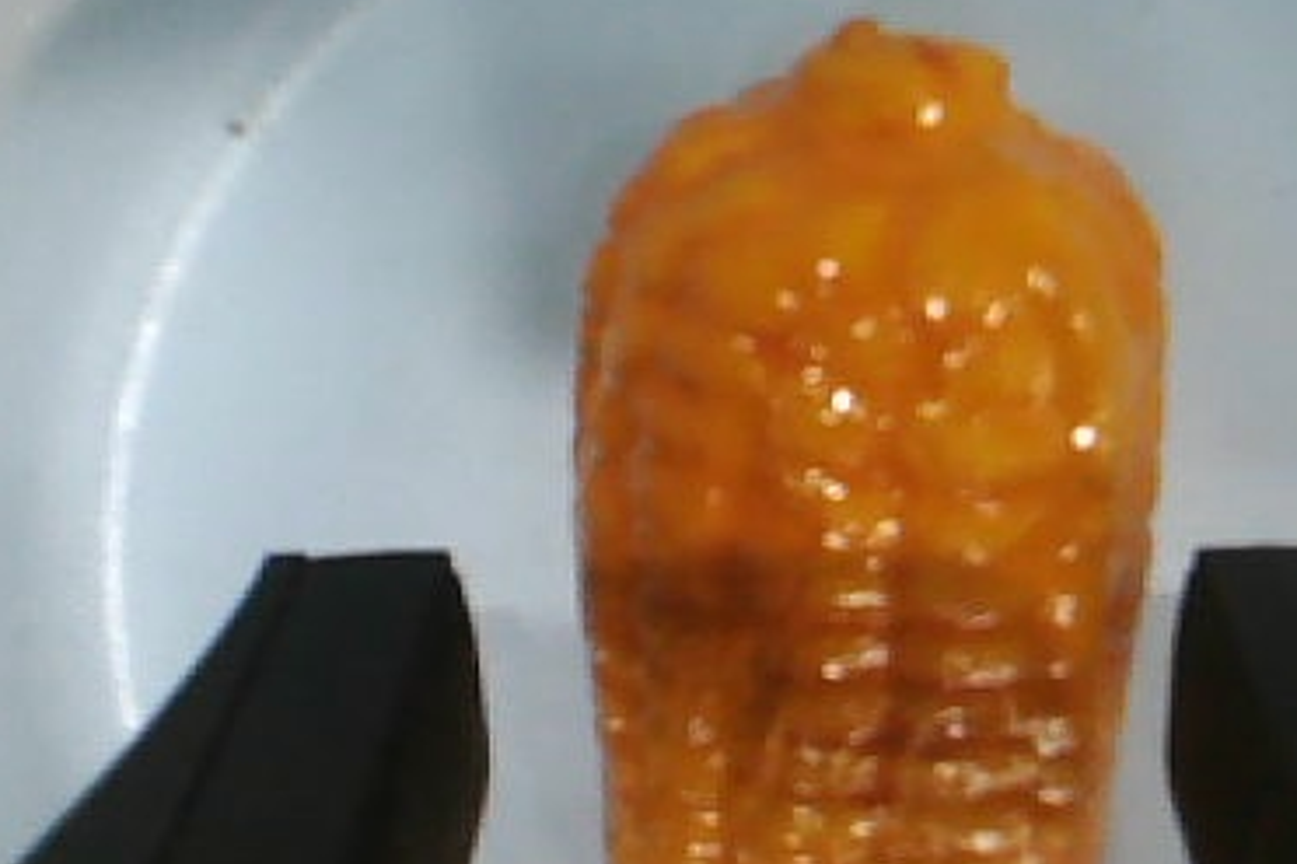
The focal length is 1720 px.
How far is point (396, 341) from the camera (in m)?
0.161
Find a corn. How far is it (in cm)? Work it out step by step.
Pixel: (875, 320)
Endpoints: (585, 559), (1144, 559)
Size in the image = 1144 - 585 = 559 px
Actual size ≈ 3.9 cm
Distance = focal length · actual size / size in the image = 1720 · 3.9 / 559 = 12.0 cm
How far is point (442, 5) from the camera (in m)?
0.151
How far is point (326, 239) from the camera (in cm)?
15.9
